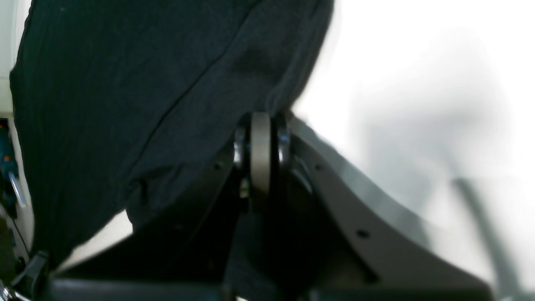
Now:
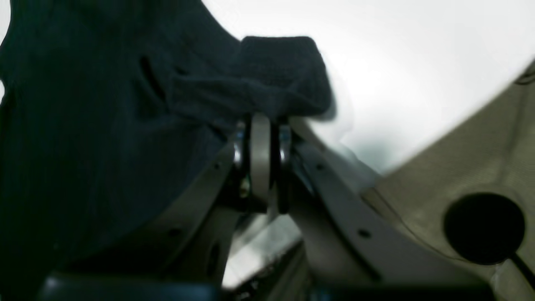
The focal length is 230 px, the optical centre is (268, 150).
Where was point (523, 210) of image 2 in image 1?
out of view
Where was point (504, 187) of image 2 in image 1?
out of view
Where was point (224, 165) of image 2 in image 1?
on the gripper
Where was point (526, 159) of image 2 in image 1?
out of view
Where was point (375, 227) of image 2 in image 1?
on the gripper
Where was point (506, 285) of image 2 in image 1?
out of view
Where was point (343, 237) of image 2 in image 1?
on the gripper
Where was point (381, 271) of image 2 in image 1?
on the gripper
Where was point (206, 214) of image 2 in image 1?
on the gripper
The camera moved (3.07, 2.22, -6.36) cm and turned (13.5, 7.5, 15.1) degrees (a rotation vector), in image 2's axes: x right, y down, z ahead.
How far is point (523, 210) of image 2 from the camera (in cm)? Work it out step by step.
Match in image 1: out of view, so can't triangulate
Depth by eye ≈ 61.3 cm
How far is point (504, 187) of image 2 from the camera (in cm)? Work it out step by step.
Match in image 1: out of view, so can't triangulate
Depth by eye ≈ 62.9 cm
